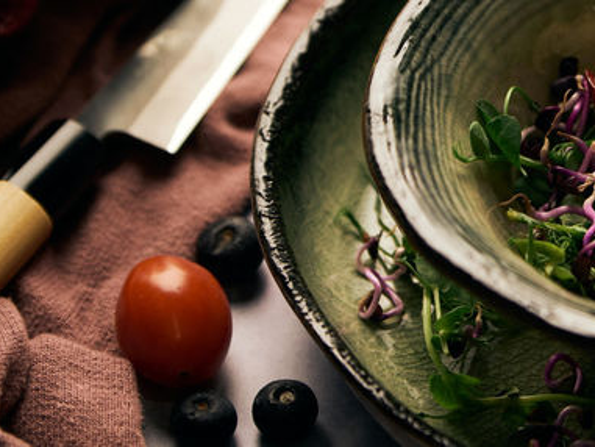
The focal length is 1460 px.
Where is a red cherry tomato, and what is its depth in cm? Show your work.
Pixel: (174, 321)
Edge pixels: (155, 257), (192, 383)
Size in pixels = √((192 − 155)² + (383 − 257)²) = 131 px
Real size ≈ 3.6 cm
Depth = focal length × real size / size in pixels = 1460 × 3.6 / 131 = 40.1 cm
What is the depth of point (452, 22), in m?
0.350
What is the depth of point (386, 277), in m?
0.369
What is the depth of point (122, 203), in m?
0.445
